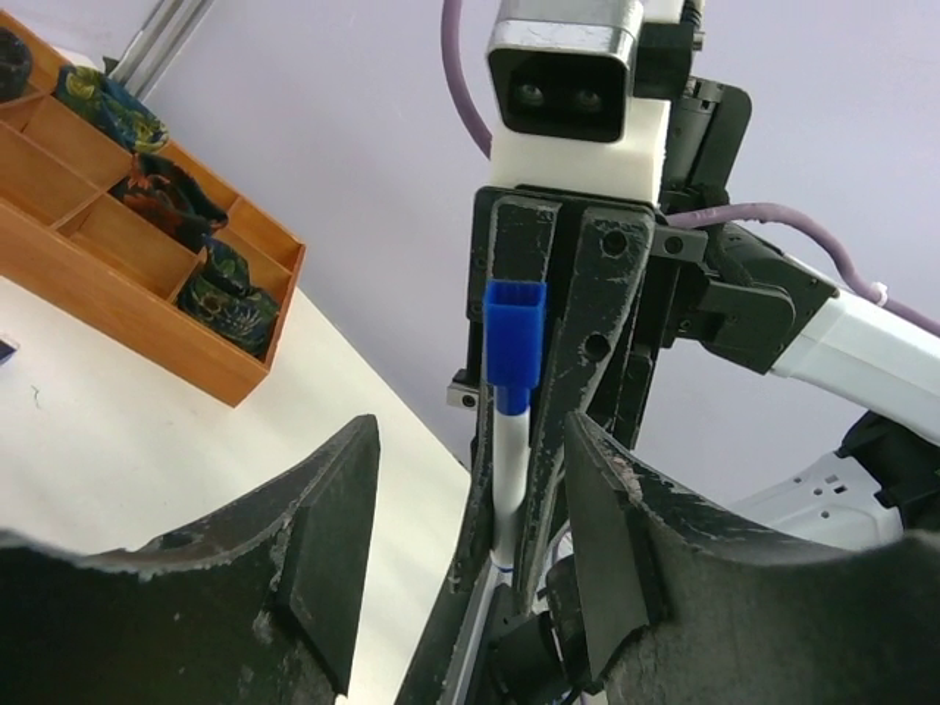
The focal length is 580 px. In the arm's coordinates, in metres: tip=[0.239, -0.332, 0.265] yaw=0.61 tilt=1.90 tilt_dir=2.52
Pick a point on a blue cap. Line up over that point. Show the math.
Blue cap: pixel (514, 304)
Spot straight below the gripper: (470, 425)
Error right in the image ~ -0.017 m (as if seen from straight overhead; perspective puts the point's pixel right of the landing spot)
Error up in the image ~ -0.005 m (as if seen from straight overhead; perspective puts the point's pixel above the landing spot)
Image right, in the arm's axes = (cos(yaw), sin(yaw)) = (cos(0.61), sin(0.61)) = (0.820, 0.573)
Image up, in the arm's axes = (-sin(yaw), cos(yaw)) = (-0.573, 0.820)
Move = error right * image right + error up * image up = -0.017 * (0.820, 0.573) + (-0.005) * (-0.573, 0.820) = (-0.011, -0.014) m
Target = tip + move = (0.239, -0.332) + (-0.011, -0.014) = (0.228, -0.346) m
Length of the move = sqrt((-0.011)**2 + (-0.014)**2) = 0.018 m
Lined up before moving (within 0.02 m)? 0.018 < 0.02, so yes
